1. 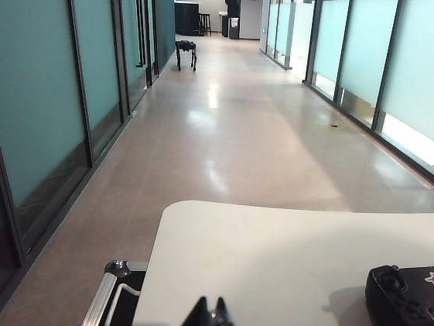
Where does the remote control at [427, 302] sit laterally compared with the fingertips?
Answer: 20.6 centimetres right.
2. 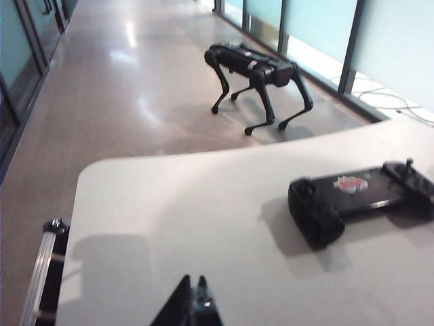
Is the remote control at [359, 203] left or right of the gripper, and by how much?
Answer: 20.0 centimetres right.
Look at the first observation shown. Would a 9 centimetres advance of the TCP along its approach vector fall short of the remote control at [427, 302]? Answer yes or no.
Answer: Yes.
